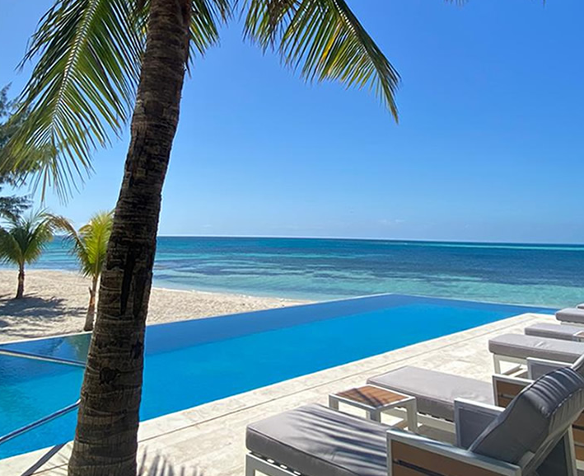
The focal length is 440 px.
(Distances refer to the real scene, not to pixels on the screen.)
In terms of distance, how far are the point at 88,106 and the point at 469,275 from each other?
104ft

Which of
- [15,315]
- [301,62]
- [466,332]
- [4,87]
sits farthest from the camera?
[4,87]

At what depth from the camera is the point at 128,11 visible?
10.2 ft

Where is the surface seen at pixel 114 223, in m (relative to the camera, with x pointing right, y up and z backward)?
(-0.63, 0.05, -1.57)

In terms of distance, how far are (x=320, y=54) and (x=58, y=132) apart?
209 centimetres

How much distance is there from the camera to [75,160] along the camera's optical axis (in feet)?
10.5

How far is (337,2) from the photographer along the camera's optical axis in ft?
9.55

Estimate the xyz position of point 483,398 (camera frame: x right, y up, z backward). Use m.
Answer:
(1.43, -1.19, -3.25)

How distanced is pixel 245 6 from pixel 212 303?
34.7 feet

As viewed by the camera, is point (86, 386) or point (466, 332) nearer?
point (86, 386)

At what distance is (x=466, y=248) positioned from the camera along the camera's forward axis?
238 feet

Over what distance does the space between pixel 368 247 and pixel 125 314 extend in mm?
76159

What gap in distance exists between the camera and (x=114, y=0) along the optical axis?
3.05 m

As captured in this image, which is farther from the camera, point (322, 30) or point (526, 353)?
point (526, 353)

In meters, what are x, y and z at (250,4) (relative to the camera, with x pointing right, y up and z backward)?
(-0.34, 1.93, -3.57)

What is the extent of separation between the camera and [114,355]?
1.54 m

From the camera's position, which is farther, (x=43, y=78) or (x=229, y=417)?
(x=229, y=417)

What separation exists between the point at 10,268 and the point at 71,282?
20992 millimetres

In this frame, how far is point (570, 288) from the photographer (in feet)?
78.7

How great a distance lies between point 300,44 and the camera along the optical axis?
3.58 metres

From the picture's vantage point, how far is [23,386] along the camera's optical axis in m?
6.14

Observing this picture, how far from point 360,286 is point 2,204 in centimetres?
1600

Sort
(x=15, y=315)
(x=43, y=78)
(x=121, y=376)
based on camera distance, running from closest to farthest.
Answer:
(x=121, y=376), (x=43, y=78), (x=15, y=315)
